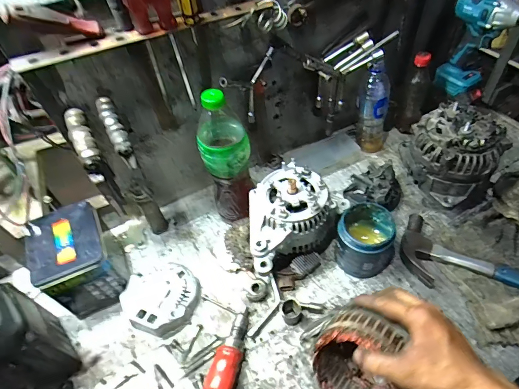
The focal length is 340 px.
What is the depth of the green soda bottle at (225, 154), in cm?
56.2
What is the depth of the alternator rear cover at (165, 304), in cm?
55.0
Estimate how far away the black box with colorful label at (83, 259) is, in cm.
54.3
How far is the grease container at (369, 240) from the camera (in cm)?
58.4
